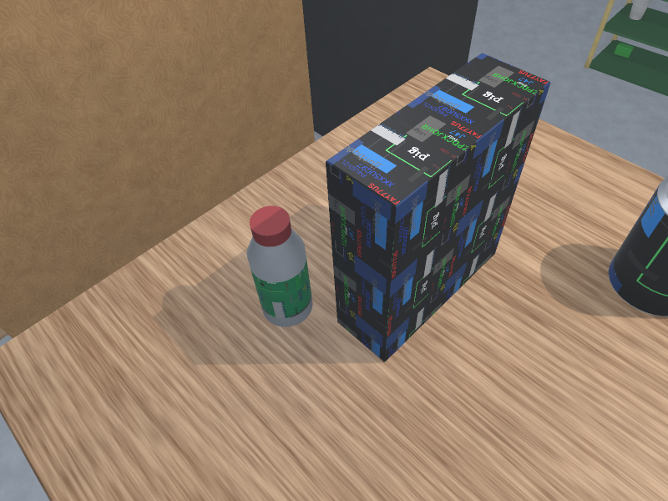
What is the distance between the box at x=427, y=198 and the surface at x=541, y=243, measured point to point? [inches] Approximately 9.7 inches.
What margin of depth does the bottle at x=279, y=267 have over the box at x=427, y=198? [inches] Approximately 3.3 inches.
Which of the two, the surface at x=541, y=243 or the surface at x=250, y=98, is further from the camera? The surface at x=250, y=98.
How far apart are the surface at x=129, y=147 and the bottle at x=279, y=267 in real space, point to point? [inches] Approximately 19.0 inches.
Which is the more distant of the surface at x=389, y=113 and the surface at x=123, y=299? The surface at x=389, y=113.
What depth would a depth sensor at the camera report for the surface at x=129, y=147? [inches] Approximately 30.1 inches.
